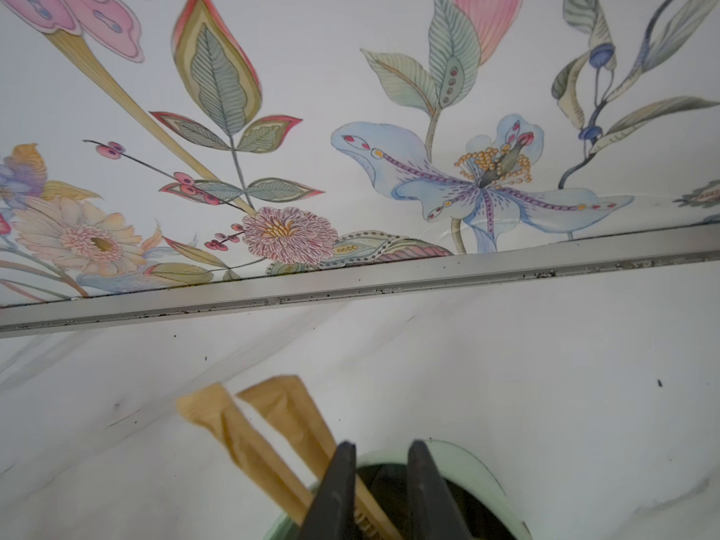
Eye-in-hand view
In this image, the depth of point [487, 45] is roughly 17 cm.
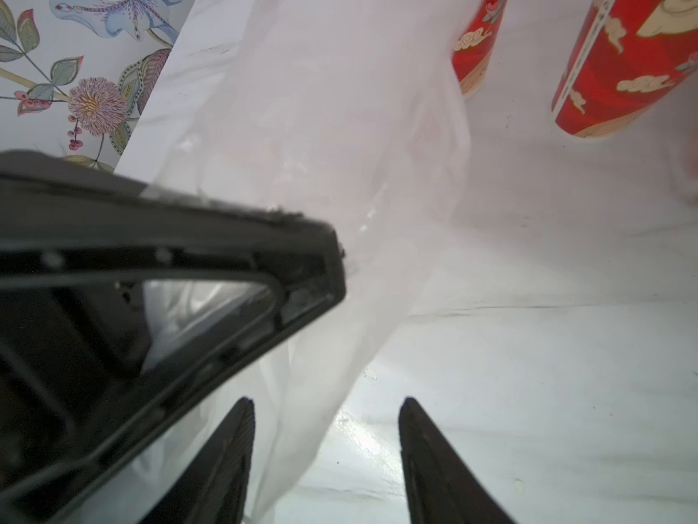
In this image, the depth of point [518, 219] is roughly 28 cm.
